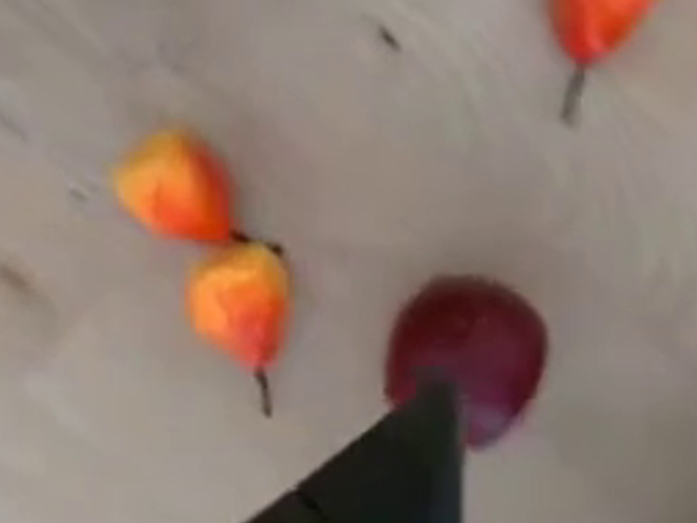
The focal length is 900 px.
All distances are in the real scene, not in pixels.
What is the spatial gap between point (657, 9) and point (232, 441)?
0.608ft

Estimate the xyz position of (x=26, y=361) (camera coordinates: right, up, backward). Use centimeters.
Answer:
(-9.6, -3.1, -28.8)

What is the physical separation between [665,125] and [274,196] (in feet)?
0.392

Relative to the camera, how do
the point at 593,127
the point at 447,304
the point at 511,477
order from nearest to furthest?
the point at 447,304 → the point at 593,127 → the point at 511,477

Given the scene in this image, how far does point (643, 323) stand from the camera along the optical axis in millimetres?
269

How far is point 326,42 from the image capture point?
0.262 metres

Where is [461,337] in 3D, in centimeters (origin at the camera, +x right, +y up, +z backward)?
(3.0, -2.0, -23.3)

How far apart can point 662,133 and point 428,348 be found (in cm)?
9.8

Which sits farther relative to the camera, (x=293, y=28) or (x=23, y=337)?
(x=23, y=337)

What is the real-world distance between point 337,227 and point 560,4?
0.092 meters

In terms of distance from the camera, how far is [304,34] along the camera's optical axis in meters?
0.262

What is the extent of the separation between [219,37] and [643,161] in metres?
0.130

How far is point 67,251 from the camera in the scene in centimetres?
28.0

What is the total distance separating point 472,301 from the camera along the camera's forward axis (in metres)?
0.236

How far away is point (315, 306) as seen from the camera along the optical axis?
0.277 meters

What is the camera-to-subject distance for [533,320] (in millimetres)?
241

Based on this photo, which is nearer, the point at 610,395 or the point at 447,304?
the point at 447,304

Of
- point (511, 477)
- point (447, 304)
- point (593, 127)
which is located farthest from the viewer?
point (511, 477)

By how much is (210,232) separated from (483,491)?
0.119 meters

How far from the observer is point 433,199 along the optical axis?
0.877 feet

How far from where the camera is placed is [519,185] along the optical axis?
10.40 inches

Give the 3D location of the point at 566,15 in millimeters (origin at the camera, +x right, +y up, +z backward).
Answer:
(61, 69, -240)

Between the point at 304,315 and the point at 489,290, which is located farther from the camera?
the point at 304,315
